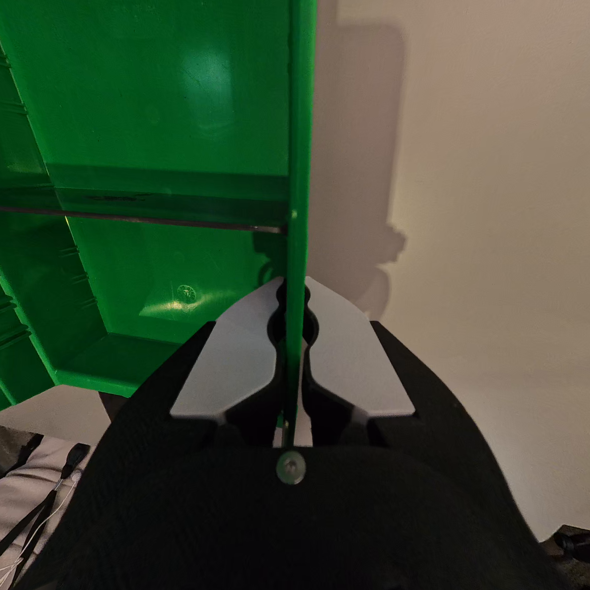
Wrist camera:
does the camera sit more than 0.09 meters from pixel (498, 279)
yep
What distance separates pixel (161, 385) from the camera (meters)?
0.072 meters
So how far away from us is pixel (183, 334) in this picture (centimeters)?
21.0 centimeters
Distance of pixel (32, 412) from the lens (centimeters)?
34.5 centimeters
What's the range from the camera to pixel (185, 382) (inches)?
2.9 inches
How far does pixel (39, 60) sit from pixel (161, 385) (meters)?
0.206 meters
